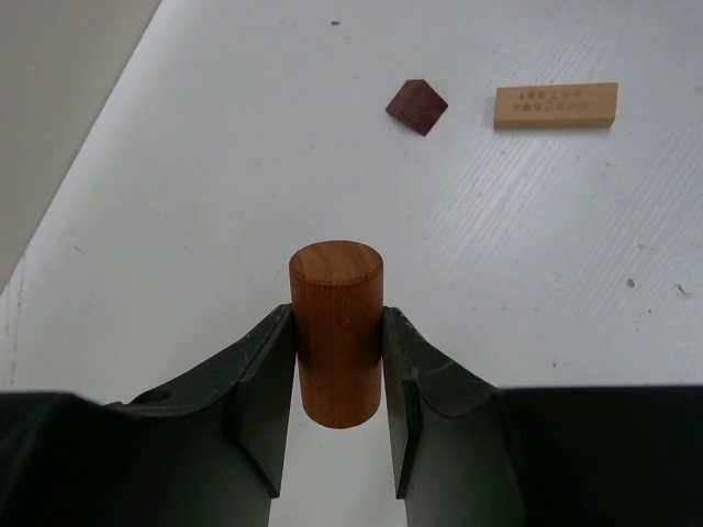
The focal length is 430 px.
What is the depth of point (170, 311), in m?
0.39
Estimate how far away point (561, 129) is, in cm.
29.2
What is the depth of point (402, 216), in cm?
32.4
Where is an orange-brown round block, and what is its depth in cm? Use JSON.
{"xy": [337, 286], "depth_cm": 12.1}
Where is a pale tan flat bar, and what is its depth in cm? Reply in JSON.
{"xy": [555, 107], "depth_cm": 28.2}
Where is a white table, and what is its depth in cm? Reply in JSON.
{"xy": [221, 165], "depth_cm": 38.2}
